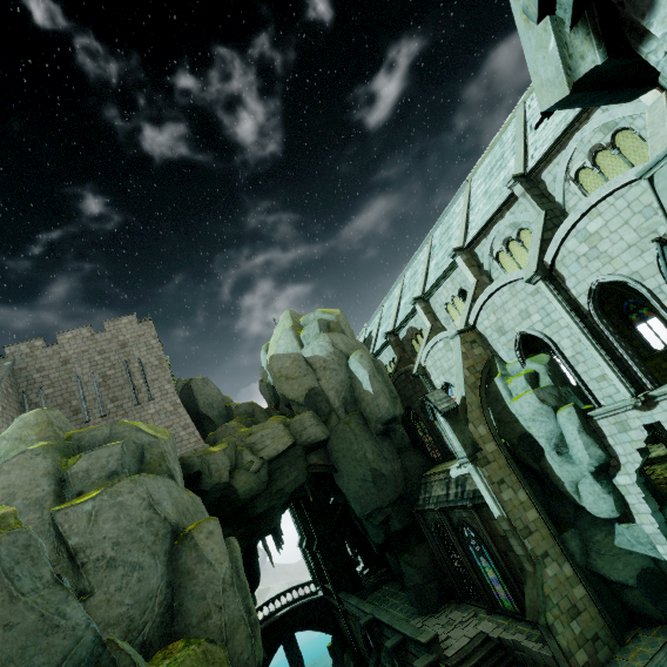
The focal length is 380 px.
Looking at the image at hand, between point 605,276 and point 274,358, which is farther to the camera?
point 274,358

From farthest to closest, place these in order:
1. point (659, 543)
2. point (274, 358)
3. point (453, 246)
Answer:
1. point (274, 358)
2. point (453, 246)
3. point (659, 543)

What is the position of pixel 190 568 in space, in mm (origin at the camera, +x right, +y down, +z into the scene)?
(-5036, 8285, 13110)

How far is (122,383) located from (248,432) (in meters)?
9.94

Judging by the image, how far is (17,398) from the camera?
24446 mm

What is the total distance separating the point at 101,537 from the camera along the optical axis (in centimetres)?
1235

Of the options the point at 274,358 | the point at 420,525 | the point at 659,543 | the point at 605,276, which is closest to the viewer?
the point at 605,276

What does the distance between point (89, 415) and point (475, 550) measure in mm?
25836

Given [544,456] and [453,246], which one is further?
[453,246]

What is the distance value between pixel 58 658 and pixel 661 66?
10.3 meters

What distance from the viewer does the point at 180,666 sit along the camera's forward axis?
9.67 m

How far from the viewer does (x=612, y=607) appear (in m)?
16.8

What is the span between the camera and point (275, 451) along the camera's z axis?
25178 mm

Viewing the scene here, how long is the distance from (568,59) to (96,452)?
57.5 ft

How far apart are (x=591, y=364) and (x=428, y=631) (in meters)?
16.3

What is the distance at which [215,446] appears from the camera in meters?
23.7

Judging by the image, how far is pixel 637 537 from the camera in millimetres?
16590

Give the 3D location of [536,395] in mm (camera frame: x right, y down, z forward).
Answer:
(9507, 2897, 18056)

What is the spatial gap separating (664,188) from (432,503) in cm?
1992

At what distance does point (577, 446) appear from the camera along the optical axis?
56.3 feet

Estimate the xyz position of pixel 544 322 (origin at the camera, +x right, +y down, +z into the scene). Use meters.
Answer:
(9.83, -0.53, 17.94)

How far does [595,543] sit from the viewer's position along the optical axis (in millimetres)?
17221
